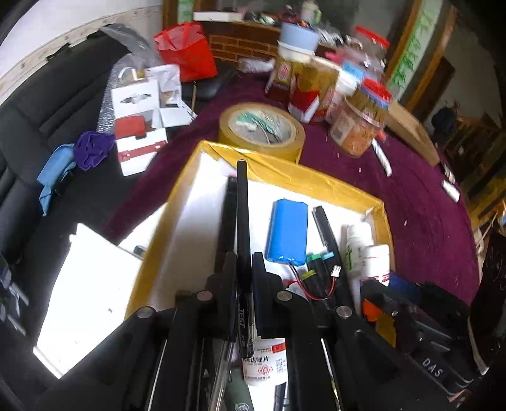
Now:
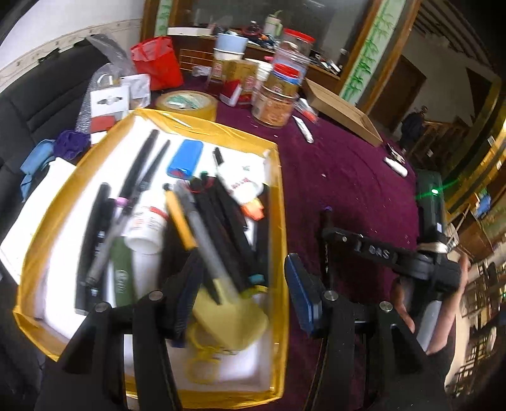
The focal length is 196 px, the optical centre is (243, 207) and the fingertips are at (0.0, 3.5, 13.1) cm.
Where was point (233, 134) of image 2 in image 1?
[339, 189]
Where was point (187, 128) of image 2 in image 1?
[282, 178]
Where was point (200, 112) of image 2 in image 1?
[289, 150]
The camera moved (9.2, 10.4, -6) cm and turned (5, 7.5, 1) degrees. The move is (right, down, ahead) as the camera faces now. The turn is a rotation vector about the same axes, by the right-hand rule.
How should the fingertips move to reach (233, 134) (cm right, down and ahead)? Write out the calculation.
Same point in image 1: (339, 189)
Lens distortion: too large to triangulate
Depth ≈ 27.4 cm
Right of the camera ≈ -1.5 cm
Down from the camera ≈ -10.7 cm
From the fingertips = (right, down, depth) - fingertips = (-1.5, -10.7, 27.4) - (0.0, 3.5, 13.1) = (-1.5, -14.2, 14.3) cm
Between the fingers? no
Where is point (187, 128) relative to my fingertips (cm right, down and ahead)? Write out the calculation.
Same point in image 1: (282, 178)
Lens distortion: too large to triangulate
Depth ≈ 26.7 cm
Right of the camera ≈ -8.5 cm
Down from the camera ≈ -11.9 cm
From the fingertips = (right, down, depth) - fingertips = (-8.5, -11.9, 26.7) - (0.0, 3.5, 13.1) = (-8.5, -15.4, 13.6) cm
Between the fingers? no
